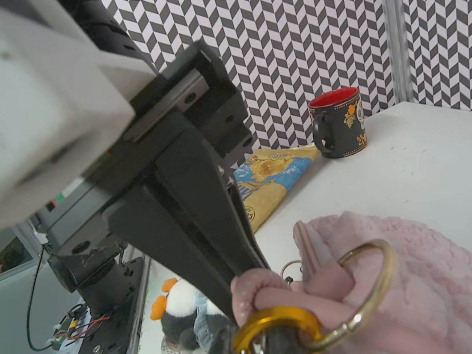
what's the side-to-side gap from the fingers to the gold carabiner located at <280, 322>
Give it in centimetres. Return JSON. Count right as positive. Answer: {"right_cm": 1.6}
